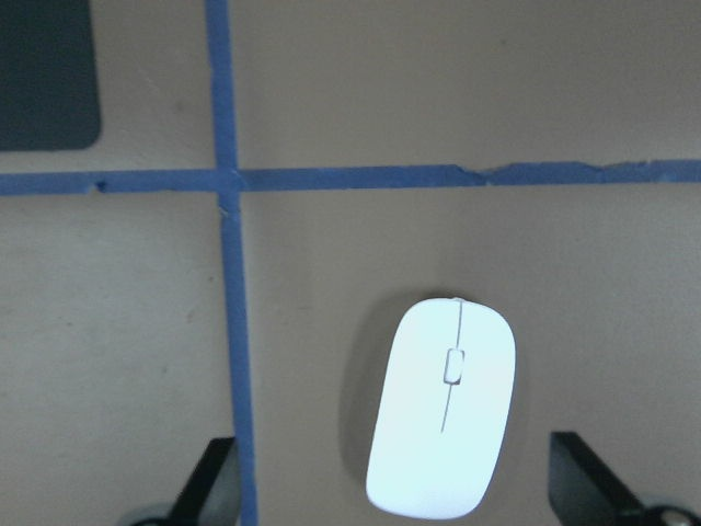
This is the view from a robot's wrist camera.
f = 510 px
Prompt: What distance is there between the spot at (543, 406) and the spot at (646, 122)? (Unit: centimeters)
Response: Approx. 14.0 cm

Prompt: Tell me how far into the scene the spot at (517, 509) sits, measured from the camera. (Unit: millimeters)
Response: Approx. 265 mm

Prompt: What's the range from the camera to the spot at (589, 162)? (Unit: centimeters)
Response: Approx. 22.6 cm

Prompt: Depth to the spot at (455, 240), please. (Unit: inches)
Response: Approx. 9.2 in

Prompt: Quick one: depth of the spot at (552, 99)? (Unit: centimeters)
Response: Approx. 22.0 cm

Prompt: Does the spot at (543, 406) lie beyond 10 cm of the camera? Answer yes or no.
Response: Yes

